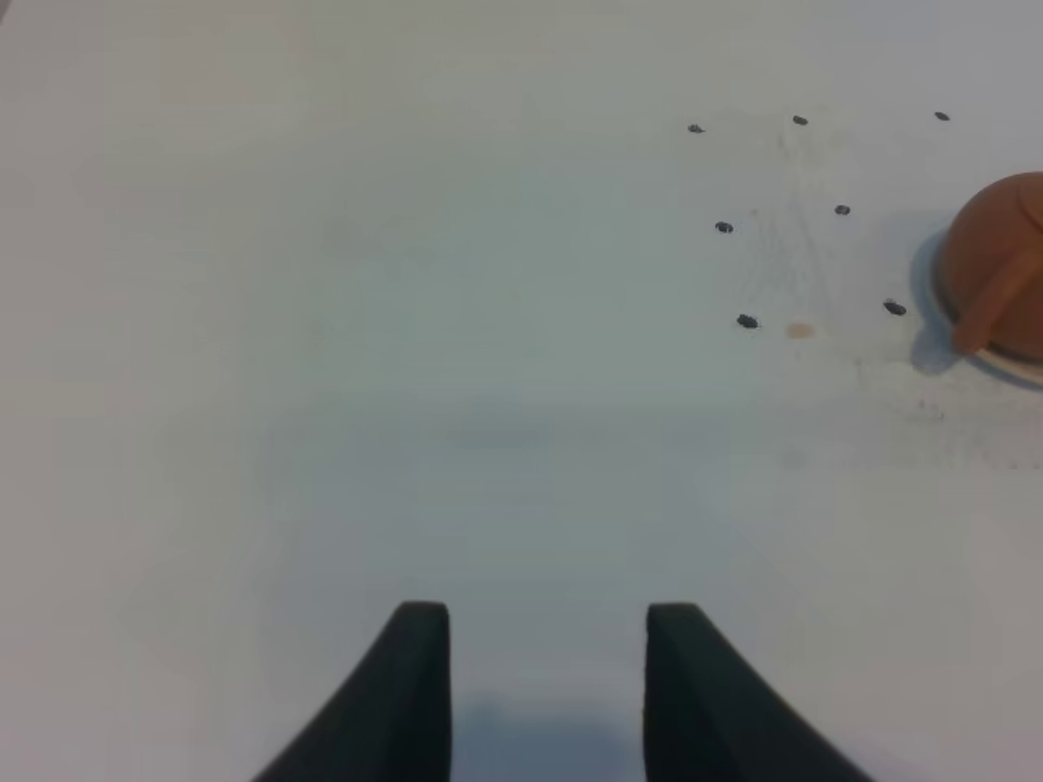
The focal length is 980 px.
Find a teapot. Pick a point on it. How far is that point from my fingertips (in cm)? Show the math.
Where the fingertips would meet: pixel (556, 636), depth ≈ 12.4 cm
Teapot: pixel (998, 269), depth ≈ 42.2 cm
Forward = object depth - fingertip depth = 42.2 - 12.4 = 29.8 cm
Right of the fingertips ≈ 19.5 cm
Down from the fingertips ≈ -8.3 cm
Total distance = √(forward² + right² + down²) = √(29.8² + 19.5² + (-8.3)²) = 36.6 cm
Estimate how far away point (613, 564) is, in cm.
37.9
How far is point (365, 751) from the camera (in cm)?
8.6
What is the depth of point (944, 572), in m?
0.383
